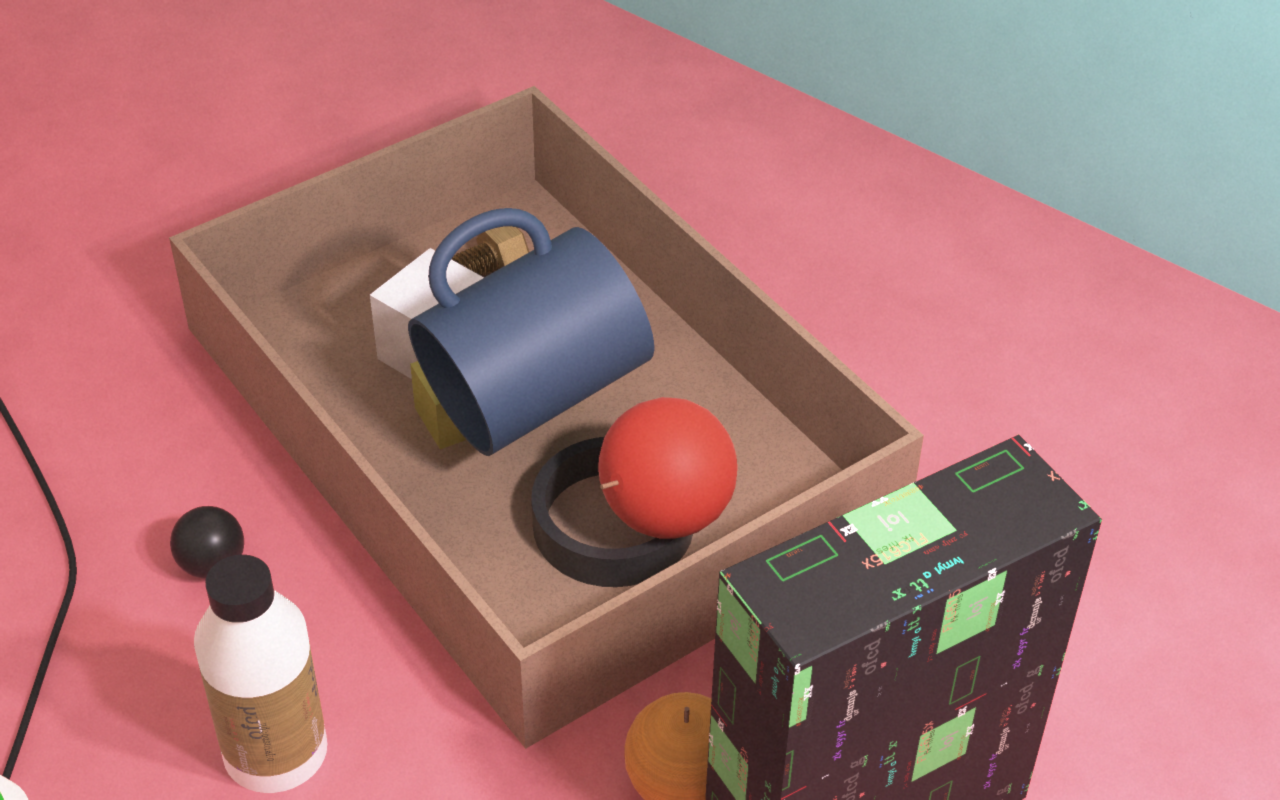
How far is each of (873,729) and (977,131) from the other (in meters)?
0.577

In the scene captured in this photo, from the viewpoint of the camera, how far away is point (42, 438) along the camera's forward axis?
3.771 ft

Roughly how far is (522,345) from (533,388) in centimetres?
2.4

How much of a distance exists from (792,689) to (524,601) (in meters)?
0.307

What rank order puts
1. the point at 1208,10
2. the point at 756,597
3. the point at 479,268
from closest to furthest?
1. the point at 756,597
2. the point at 1208,10
3. the point at 479,268

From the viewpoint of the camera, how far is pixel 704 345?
3.954 feet

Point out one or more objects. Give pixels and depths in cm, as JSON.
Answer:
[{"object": "mug", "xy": [527, 331], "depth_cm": 104.6}]

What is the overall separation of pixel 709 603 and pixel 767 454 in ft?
0.471

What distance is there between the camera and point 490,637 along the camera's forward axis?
0.972 metres

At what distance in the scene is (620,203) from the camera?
1.225 meters

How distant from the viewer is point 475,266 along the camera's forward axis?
1.223 m

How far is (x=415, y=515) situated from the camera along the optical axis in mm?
1107

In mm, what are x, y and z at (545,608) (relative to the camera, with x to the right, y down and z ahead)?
(-51, 113, 1061)

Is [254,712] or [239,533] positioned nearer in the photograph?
[254,712]

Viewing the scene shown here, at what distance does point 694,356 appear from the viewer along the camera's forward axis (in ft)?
3.931

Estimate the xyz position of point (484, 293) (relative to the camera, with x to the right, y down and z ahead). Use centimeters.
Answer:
(-8.4, -5.8, 105.9)

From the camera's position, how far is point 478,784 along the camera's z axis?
987 mm

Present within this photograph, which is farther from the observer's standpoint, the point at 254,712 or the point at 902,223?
the point at 902,223
